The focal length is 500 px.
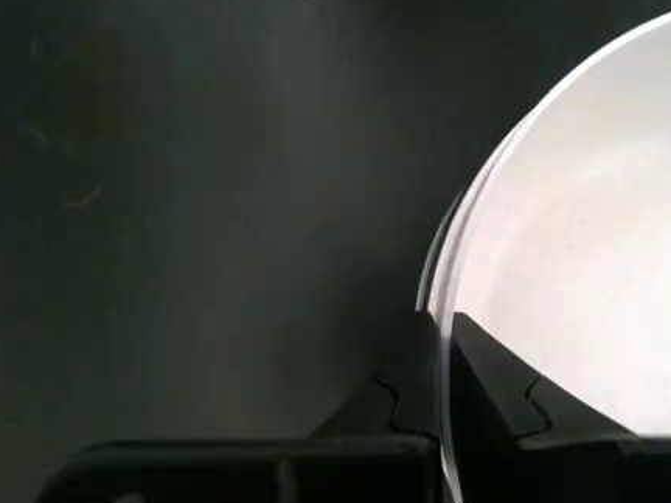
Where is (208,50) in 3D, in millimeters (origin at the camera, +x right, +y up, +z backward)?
(-55, 88, -227)

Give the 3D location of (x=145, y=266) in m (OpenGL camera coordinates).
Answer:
(-0.079, -0.006, -0.222)

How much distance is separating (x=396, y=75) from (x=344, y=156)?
0.142 feet

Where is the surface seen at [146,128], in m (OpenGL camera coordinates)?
(-0.081, 0.053, -0.227)

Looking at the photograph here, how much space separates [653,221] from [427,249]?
9.2 cm

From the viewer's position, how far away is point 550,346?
13.9cm

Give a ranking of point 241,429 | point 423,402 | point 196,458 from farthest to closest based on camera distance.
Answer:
1. point 241,429
2. point 423,402
3. point 196,458

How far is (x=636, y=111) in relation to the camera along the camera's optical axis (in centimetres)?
13.0

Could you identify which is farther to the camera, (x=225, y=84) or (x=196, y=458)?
(x=225, y=84)

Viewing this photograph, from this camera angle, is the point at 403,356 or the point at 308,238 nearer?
the point at 403,356

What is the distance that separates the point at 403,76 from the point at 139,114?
116 mm

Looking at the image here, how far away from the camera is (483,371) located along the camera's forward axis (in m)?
0.074

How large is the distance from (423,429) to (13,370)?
0.219 meters

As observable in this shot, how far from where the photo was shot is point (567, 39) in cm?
21.5

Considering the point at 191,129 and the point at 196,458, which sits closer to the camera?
the point at 196,458

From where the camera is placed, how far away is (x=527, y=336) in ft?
0.452

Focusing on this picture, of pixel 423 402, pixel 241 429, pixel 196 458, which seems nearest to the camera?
pixel 196 458

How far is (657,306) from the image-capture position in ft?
0.465

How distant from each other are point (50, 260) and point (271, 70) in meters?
0.123

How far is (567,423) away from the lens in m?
0.058

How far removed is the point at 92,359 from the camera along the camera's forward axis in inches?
8.70

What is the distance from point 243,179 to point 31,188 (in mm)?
90

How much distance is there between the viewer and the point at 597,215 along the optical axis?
0.462 feet
